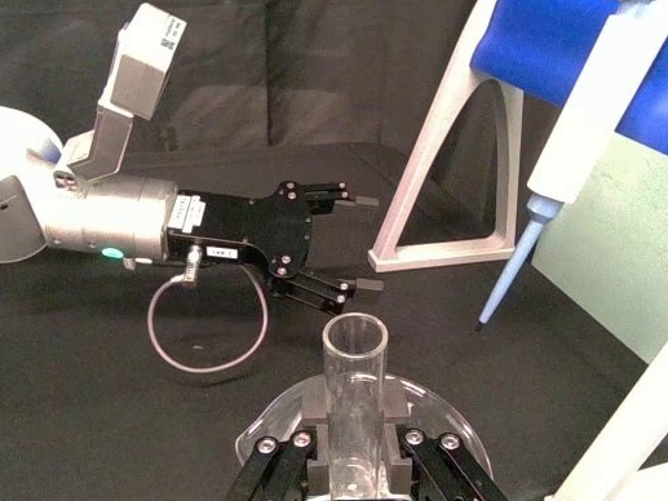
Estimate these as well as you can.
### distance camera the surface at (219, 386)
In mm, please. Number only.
372

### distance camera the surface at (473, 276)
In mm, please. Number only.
526

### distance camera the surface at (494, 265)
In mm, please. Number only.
550

